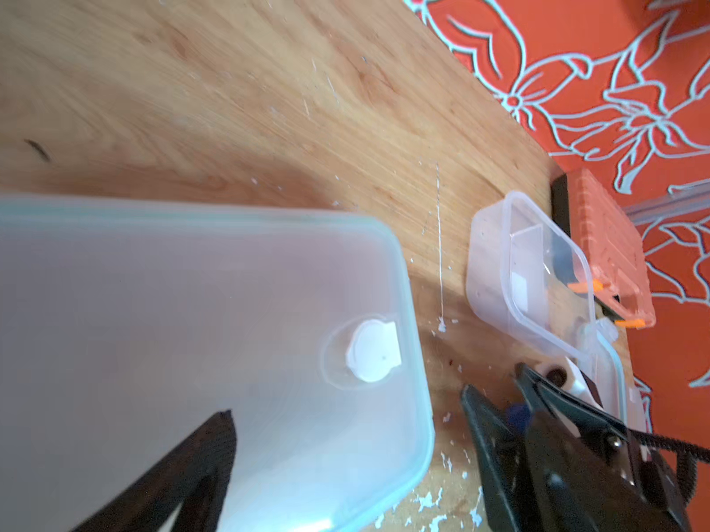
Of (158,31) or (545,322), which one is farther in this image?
(545,322)

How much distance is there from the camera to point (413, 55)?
13.98 inches

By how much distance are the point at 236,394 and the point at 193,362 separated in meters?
0.03

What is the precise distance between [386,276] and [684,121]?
0.63 m

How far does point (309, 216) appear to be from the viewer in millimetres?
234

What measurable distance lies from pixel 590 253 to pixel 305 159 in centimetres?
42.4

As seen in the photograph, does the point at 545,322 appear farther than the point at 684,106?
No

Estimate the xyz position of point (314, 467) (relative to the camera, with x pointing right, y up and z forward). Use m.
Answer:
(-0.025, -0.122, 0.199)

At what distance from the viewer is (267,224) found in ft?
0.70

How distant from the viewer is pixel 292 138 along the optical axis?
239mm

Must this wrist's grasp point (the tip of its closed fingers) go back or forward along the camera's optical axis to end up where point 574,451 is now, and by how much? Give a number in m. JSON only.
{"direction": "back", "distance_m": 0.025}

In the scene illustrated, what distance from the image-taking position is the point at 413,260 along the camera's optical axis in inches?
11.19

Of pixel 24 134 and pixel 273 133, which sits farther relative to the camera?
pixel 273 133

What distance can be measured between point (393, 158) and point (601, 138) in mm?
498

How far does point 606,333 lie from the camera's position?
0.47 metres

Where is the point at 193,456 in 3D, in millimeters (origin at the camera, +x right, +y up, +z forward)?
(-41, -46, 81)

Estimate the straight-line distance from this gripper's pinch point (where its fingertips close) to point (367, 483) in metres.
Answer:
0.15

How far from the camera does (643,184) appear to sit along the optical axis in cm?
60.4

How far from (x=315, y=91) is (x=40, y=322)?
22.9cm

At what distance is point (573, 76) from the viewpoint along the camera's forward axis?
437mm

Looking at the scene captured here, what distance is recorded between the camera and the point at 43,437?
0.14 meters

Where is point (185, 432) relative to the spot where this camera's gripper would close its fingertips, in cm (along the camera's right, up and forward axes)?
(-9.7, -3.4, 7.1)

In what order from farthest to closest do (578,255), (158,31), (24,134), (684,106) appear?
(684,106) → (578,255) → (158,31) → (24,134)

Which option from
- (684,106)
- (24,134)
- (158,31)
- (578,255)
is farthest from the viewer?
(684,106)

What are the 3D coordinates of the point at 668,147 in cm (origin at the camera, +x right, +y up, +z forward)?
(59.4, 21.0, 51.4)

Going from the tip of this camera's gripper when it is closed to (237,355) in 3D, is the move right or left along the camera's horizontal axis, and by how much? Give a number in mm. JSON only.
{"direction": "left", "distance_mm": 78}

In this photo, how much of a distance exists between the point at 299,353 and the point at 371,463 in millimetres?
94
